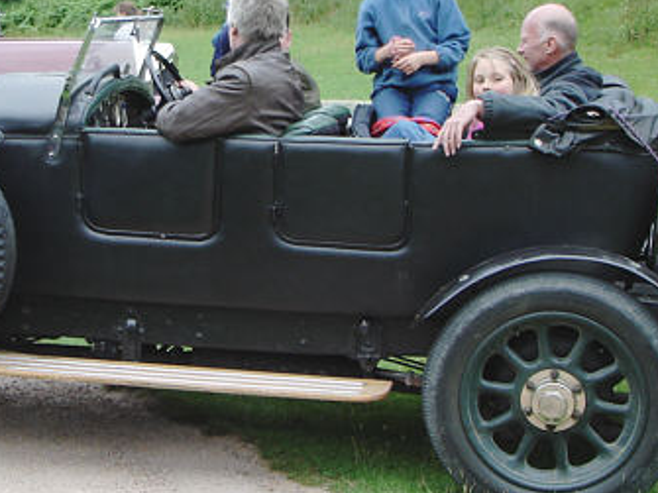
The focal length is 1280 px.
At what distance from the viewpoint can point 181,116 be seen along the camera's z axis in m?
4.44

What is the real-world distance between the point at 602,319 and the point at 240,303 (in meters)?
1.24

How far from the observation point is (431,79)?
5677 millimetres

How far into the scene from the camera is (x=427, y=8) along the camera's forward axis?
19.0 ft

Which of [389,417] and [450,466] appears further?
[389,417]

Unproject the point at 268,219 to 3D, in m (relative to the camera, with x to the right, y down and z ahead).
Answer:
(-0.21, -0.10, 4.49)

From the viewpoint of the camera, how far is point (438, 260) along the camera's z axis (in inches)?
176

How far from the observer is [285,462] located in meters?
4.84

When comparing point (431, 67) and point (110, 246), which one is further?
point (431, 67)

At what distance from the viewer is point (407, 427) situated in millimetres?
5390

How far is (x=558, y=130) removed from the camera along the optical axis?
431 centimetres

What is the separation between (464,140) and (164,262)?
44.8 inches

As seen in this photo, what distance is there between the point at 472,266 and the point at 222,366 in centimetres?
100

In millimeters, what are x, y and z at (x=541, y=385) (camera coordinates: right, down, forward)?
(691, 457, 4319)

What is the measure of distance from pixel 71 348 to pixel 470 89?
6.02ft

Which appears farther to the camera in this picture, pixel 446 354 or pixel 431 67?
pixel 431 67

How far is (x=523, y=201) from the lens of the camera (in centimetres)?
438

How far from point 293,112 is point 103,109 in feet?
2.53

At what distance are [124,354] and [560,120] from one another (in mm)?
1761

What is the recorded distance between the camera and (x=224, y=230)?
4.51 meters

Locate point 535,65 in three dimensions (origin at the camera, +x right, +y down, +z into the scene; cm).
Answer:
(79, -70, 502)
